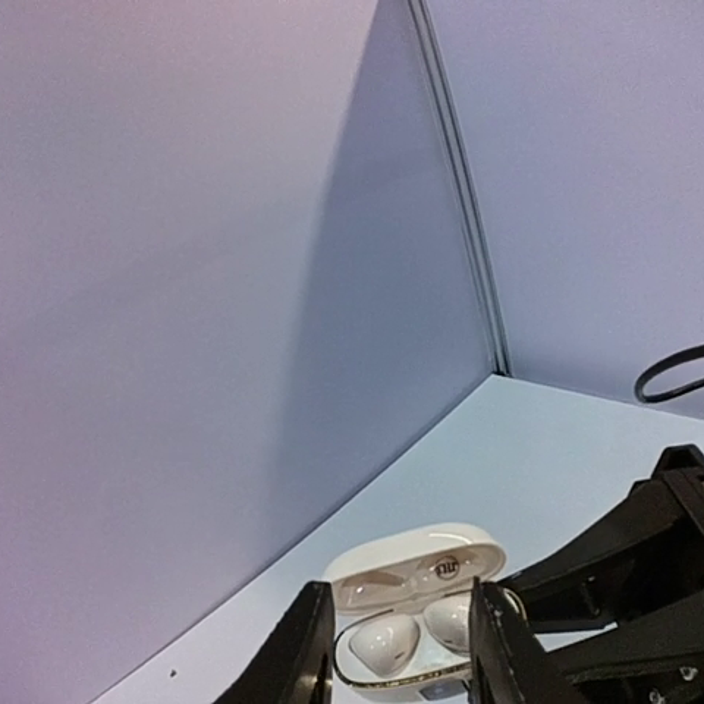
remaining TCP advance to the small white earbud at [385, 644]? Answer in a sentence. Measured along the approach axis, the fingertips are short of the small white earbud at [385, 644] by 1.1 centimetres.
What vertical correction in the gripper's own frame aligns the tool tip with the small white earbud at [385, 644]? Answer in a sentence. The up/down move of the end effector in its own frame that lines it up with the small white earbud at [385, 644] is 3.5 centimetres down.
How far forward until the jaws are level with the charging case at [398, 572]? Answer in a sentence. Depth-wise, along the approach, the charging case at [398, 572] lies in front of the fingers by 2.5 centimetres.
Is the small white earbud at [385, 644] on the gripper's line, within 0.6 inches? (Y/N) N
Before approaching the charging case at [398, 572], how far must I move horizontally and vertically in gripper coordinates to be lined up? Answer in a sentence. Aligning the claw with the charging case at [398, 572] in the gripper frame takes 0.1 centimetres left and 2.0 centimetres down.
